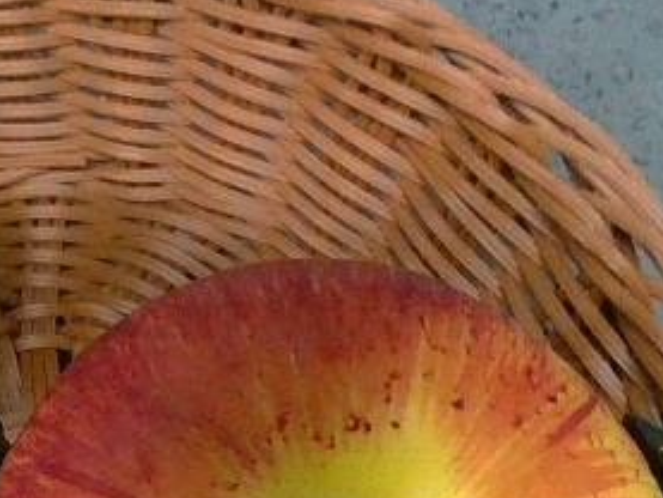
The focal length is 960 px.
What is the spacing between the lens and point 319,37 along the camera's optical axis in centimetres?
17.7

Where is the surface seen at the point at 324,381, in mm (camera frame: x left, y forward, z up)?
(1, 80, -11)

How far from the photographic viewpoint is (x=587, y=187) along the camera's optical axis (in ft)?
0.546

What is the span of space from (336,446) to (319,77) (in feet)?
0.369

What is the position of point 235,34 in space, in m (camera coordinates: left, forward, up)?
(0.018, 0.181, 0.041)

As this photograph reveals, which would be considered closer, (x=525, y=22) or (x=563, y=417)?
(x=563, y=417)

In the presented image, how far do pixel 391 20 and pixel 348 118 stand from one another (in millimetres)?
22

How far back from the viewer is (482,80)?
0.170 meters

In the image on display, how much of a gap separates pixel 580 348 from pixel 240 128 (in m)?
0.077

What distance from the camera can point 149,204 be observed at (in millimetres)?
207

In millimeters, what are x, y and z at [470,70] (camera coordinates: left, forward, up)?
(-24, 172, 31)

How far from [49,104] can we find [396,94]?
0.235ft

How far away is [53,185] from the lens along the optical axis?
0.668 ft

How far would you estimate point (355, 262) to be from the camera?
0.090 m

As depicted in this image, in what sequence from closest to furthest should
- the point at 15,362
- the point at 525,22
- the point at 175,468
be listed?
the point at 175,468 → the point at 15,362 → the point at 525,22

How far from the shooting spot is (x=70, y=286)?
0.197 m

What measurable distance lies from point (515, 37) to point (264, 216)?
0.096m

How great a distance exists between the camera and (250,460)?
0.076 meters

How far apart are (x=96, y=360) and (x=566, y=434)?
1.57 inches

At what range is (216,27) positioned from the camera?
0.181 m

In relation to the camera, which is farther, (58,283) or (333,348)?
(58,283)

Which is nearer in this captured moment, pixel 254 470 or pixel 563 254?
pixel 254 470

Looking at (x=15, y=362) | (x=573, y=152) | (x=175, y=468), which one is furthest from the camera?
(x=15, y=362)
